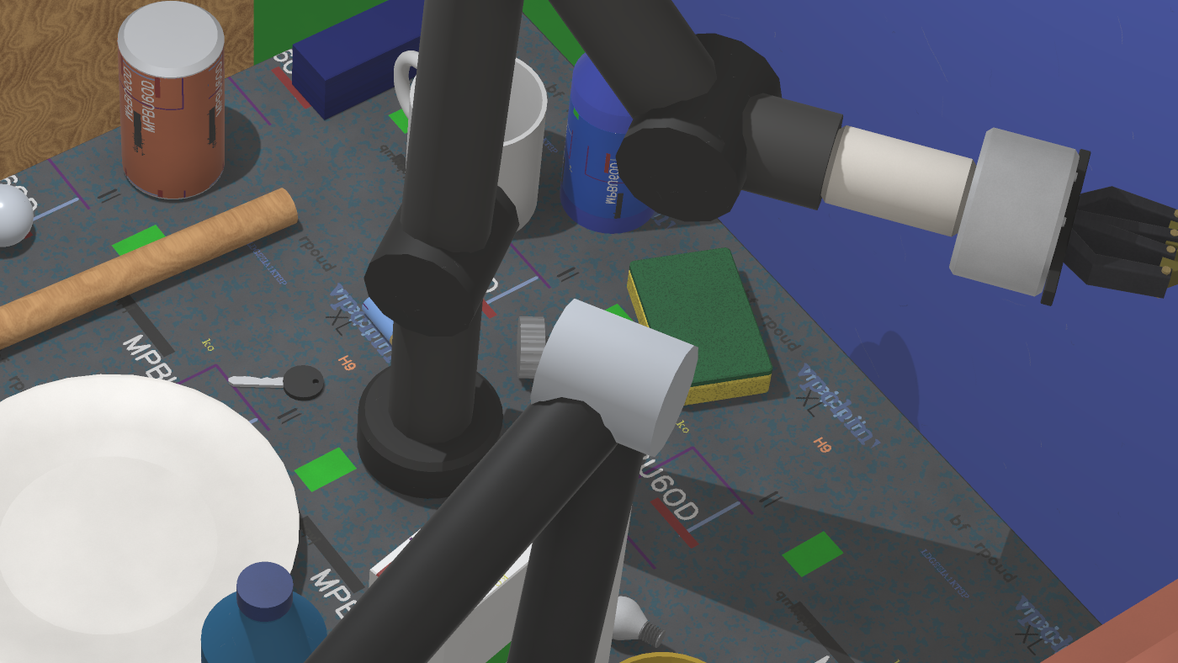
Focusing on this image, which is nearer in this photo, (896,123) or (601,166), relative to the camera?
(601,166)

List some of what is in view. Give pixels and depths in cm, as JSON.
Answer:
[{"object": "bulb", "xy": [634, 623], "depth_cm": 201.2}, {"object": "sponge", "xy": [704, 320], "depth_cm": 215.6}]

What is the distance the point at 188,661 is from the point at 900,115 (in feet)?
2.201

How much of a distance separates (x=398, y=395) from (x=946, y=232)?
0.418 metres

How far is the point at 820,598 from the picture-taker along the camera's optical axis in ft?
6.756

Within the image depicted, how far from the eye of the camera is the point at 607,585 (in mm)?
1671

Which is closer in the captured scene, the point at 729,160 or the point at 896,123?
the point at 729,160

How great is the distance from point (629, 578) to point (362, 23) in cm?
44.7

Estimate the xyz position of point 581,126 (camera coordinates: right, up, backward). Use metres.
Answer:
(-0.005, 0.129, -2.166)

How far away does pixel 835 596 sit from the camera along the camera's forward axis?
2.061 meters

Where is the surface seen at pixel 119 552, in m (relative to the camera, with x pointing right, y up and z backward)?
(-0.277, -0.130, -2.035)

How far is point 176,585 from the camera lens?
2.024 meters

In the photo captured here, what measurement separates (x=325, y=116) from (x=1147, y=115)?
1.766 feet

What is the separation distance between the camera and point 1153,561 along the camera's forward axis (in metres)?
2.325

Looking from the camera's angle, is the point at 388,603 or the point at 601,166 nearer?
the point at 388,603

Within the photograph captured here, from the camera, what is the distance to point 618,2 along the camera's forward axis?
172.8 centimetres

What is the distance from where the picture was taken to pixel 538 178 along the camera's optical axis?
7.258 ft

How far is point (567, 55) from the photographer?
3.347 metres
